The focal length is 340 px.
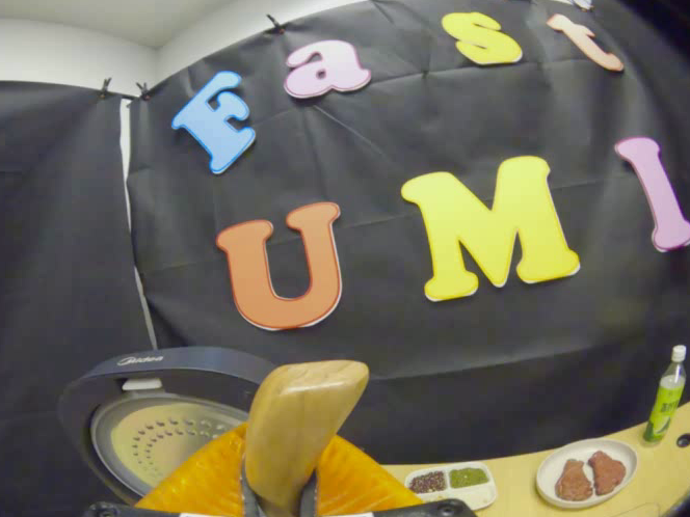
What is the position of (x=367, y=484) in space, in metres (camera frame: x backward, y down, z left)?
(-0.083, 0.078, -0.012)

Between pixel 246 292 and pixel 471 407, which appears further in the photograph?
pixel 246 292

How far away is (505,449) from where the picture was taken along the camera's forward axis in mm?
600

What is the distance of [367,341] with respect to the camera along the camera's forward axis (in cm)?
72.0

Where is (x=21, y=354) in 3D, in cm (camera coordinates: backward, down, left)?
(-49.9, 25.1, 78.1)

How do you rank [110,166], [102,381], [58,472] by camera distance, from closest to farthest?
[102,381], [58,472], [110,166]

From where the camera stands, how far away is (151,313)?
84.9 centimetres

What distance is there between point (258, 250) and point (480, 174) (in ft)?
1.864

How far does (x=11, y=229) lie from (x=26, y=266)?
0.129 m

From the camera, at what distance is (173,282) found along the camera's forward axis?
2.762ft

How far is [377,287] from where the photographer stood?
0.730 metres

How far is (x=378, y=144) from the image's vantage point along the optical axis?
771mm

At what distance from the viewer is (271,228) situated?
31.56 inches

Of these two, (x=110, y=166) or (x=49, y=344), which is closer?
(x=49, y=344)

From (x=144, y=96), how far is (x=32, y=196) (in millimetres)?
615

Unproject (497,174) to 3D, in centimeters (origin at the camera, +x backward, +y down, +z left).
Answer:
(-69.0, -21.9, -35.5)

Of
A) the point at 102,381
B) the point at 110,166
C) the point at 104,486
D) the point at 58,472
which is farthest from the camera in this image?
the point at 110,166

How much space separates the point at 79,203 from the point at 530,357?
126.8 cm

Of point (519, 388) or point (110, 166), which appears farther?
point (110, 166)

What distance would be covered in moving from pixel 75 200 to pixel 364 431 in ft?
3.534

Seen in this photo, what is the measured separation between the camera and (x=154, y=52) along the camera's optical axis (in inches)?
53.50

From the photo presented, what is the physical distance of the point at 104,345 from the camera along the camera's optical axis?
2.338ft

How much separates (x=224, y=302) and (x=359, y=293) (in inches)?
13.59
